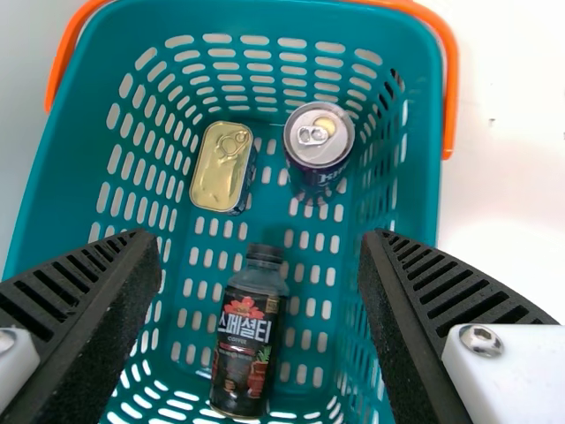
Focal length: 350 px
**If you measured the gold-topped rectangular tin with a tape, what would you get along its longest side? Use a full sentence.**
The physical length of the gold-topped rectangular tin comes to roughly 10 cm.

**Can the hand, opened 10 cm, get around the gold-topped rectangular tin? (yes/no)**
Yes

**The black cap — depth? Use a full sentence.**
The black cap has a depth from the camera of 35 cm.

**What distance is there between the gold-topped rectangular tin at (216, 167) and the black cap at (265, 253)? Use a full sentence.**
As the crow flies, the gold-topped rectangular tin to the black cap is 11 cm.

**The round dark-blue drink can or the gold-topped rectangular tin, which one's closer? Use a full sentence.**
Checking the gold-topped rectangular tin against the round dark-blue drink can, the one with less depth is the round dark-blue drink can.

